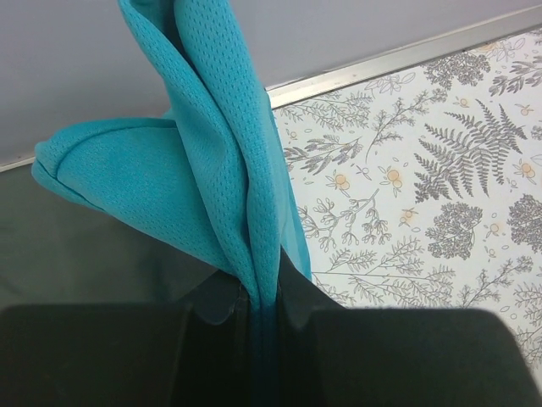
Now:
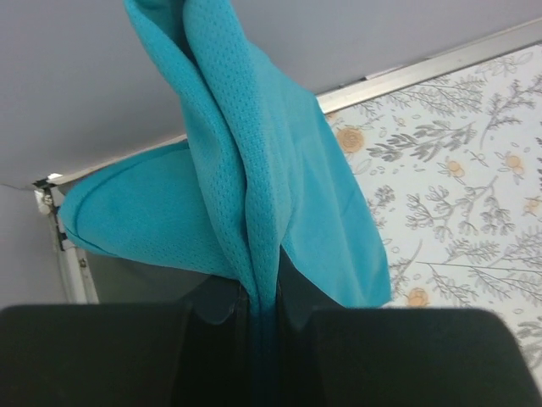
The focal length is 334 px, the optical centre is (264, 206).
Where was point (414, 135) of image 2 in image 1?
[305, 148]
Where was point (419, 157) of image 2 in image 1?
[309, 170]
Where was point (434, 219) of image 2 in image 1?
[320, 230]
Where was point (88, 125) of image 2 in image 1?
out of view
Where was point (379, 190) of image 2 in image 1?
hidden
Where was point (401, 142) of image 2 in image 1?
[293, 155]
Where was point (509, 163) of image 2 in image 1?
[390, 176]
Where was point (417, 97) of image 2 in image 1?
[310, 111]
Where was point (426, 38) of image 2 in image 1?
[315, 55]
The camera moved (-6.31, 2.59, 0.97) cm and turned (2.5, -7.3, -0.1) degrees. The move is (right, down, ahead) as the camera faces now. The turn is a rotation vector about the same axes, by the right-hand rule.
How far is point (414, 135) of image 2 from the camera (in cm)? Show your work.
Same point in image 1: (305, 148)
Lens distortion: small
Without the rotation = (305, 148) rotated by (-2.5, 7.3, 0.1) degrees = (349, 162)
Shift in x = 349 − 414 = -65 px
Pixels from centre = 349 − 264 = 85 px
Depth = (focal length × move right − pixels from centre × move ahead) ÷ shift = (334 × (-6.31) − 85 × 0.97) ÷ (-65) = (-2107.54 − 82.45) ÷ (-65) = -2189.99 ÷ (-65) = 33.7 cm
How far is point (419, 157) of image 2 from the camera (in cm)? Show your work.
Same point in image 1: (309, 170)
Lens distortion: small
Without the rotation = (309, 170) rotated by (-2.5, 7.3, 0.1) degrees = (353, 184)
Shift in x = 353 − 419 = -66 px
Pixels from centre = 353 − 264 = 89 px
Depth = (focal length × move right − pixels from centre × move ahead) ÷ shift = (334 × (-6.31) − 89 × 0.97) ÷ (-66) = (-2107.54 − 86.33) ÷ (-66) = -2193.87 ÷ (-66) = 33.2 cm
